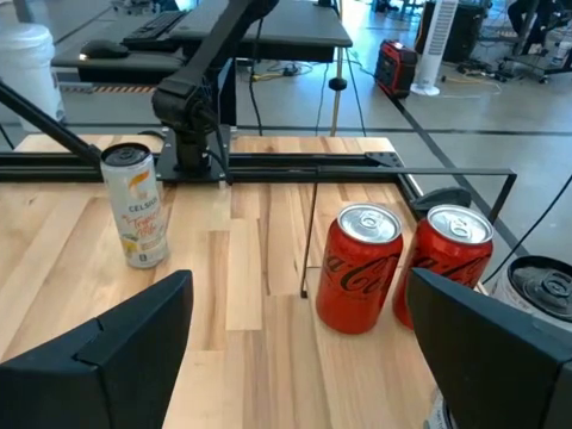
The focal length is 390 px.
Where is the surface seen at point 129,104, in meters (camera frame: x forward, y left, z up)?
(2.925, 1.212, 0.852)

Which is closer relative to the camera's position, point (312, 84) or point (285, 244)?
point (285, 244)

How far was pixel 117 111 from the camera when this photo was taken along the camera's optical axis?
2.81 metres

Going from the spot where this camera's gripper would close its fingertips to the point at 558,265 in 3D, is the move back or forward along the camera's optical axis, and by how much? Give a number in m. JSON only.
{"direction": "forward", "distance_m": 0.147}

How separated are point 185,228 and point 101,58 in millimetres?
688

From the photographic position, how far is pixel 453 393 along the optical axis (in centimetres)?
8.6

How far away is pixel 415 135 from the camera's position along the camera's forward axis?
281.0cm

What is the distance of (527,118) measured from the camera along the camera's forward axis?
3.17m

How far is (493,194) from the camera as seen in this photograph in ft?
7.40

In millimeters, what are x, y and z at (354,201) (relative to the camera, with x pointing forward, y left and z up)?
(654, -114, 21)

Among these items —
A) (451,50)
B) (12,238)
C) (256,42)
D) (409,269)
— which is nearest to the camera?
(409,269)

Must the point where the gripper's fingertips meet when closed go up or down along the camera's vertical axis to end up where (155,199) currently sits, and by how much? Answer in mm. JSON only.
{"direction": "up", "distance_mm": 37}

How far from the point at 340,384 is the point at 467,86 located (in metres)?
4.01

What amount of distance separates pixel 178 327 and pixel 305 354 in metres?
0.35

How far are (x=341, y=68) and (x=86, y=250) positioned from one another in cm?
104.7

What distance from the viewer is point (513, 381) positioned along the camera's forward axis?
68 millimetres

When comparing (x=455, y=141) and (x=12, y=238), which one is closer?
(x=12, y=238)

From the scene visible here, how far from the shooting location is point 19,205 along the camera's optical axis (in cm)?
58.4

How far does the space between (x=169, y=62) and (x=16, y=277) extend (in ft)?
2.35

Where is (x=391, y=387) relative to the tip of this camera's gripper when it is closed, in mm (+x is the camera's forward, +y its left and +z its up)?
(236, -88, -135)

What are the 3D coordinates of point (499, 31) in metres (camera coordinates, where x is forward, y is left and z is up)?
(4.400, -2.380, 2.040)

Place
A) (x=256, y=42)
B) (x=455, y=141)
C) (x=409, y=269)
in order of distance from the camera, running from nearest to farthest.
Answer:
(x=409, y=269), (x=256, y=42), (x=455, y=141)

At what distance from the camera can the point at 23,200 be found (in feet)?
1.95

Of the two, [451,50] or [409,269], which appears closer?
[409,269]

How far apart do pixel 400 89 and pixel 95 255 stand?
3.30 meters

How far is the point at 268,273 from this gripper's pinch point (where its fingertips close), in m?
0.40

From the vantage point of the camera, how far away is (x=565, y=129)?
3.05 meters
